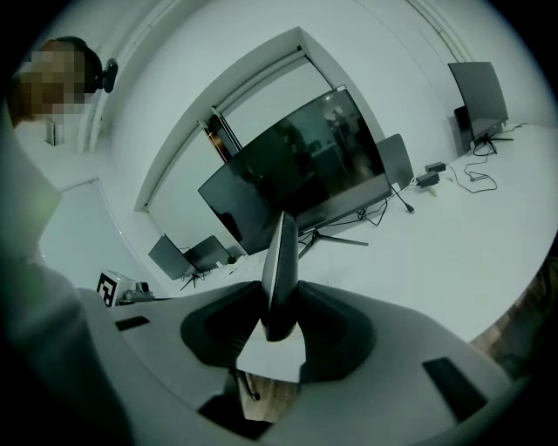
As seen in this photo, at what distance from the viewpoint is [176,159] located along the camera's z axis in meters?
0.88

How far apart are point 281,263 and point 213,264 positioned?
3.468ft

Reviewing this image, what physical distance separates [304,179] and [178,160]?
109.2 cm

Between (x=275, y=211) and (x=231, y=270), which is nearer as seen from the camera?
(x=275, y=211)

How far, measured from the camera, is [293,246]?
102mm

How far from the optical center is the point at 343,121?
28.6 cm

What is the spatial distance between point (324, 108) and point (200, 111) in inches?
33.76

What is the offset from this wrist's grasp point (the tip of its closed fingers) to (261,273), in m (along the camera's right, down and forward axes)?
(-0.079, 0.197, 0.488)

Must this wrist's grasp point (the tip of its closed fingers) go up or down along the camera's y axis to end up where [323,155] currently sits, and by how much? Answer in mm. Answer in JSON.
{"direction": "up", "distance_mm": 236}

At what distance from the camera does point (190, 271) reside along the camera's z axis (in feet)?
2.82

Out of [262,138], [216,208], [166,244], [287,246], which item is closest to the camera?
[287,246]

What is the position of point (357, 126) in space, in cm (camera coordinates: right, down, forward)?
(21.0, -25.4, 28.4)

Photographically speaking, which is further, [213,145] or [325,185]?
[213,145]

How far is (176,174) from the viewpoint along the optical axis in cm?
92.8

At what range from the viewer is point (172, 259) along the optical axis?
842 millimetres

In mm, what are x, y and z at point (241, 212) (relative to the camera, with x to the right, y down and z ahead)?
(-140, -30, 483)

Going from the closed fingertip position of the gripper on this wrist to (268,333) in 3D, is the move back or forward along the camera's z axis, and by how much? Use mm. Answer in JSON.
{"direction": "back", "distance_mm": 29}

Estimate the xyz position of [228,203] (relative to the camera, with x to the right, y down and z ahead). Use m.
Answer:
(-0.189, -0.063, 0.475)

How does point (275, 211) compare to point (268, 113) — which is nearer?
point (275, 211)

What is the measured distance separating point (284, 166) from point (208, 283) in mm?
886

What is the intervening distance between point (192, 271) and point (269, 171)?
3.103 feet

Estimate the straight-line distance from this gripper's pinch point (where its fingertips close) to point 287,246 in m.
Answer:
0.04

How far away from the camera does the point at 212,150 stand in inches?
31.37

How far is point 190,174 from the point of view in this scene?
0.90 meters

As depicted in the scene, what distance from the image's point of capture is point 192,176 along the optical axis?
2.962ft

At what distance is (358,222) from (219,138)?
1.03 metres

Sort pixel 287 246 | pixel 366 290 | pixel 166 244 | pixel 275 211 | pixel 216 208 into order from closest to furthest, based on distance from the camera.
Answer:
pixel 287 246 < pixel 366 290 < pixel 275 211 < pixel 216 208 < pixel 166 244
